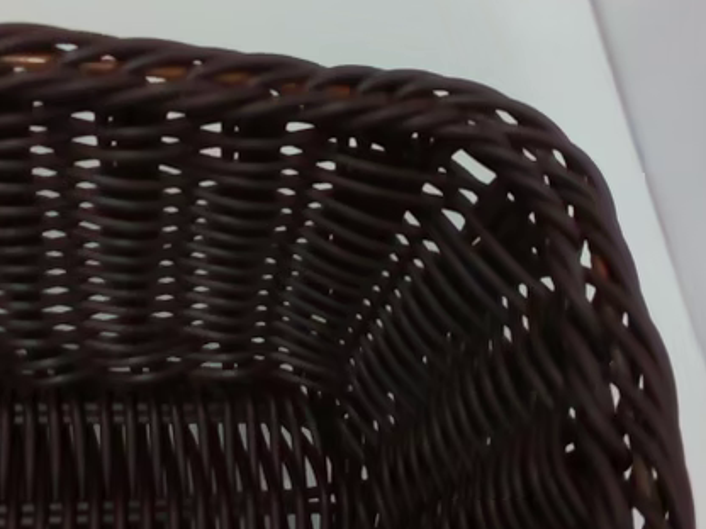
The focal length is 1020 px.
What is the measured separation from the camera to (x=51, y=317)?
0.268m

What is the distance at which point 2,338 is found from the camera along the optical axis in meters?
0.273

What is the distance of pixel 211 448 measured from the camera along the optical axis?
29.5 centimetres

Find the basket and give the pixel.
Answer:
[487,270]

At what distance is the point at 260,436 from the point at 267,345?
28 mm

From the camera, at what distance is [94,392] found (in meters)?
0.293

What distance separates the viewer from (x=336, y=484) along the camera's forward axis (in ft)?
0.970

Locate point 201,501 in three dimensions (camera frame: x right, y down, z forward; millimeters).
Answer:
(-42, 66, 286)

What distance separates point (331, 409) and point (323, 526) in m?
0.034

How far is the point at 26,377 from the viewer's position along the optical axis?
0.286 meters

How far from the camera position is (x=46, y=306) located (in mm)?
263

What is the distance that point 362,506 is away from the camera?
11.38 inches

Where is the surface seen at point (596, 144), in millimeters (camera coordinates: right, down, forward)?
(96, -47, 408)
